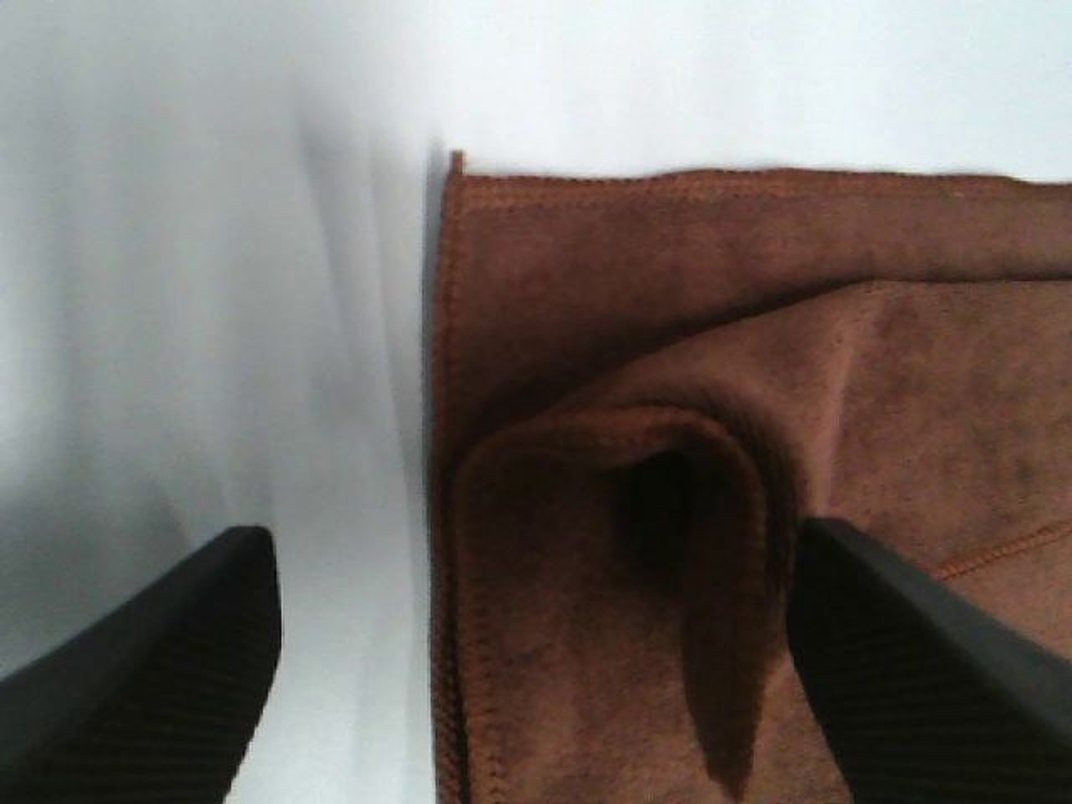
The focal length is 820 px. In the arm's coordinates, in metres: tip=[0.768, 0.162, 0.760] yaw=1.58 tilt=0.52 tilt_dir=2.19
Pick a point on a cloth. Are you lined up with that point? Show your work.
Cloth: pixel (694, 360)
Spot straight below the gripper: (476, 543)
Offset right in the image ≈ 0.035 m
Offset up in the image ≈ 0.031 m
Image right, in the arm's axes = (cos(yaw), sin(yaw)) = (cos(1.58), sin(1.58)) = (-0.009, 1.000)
Image up, in the arm's axes = (-sin(yaw), cos(yaw)) = (-1.000, -0.009)
Move = offset right × image right + offset up × image up = 0.035 × (-0.009, 1.000) + 0.031 × (-1.000, -0.009) = (-0.031, 0.035) m
New position = tip + move = (0.768, 0.162) + (-0.031, 0.035) = (0.737, 0.197) m
Distance to move = √((-0.031)² + 0.035²) = 0.047 m
Lined up (within 0.02 m)? 0.047 ≥ 0.02, so no
